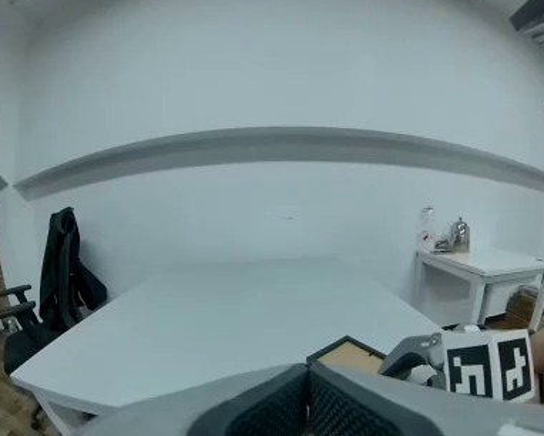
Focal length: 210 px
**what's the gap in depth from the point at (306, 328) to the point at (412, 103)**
24.8 in.

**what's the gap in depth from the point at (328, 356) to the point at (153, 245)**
41.4 in.

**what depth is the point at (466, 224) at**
The camera is 43.7 in from the point at (466, 224).

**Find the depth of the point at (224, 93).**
46.7 in or so.

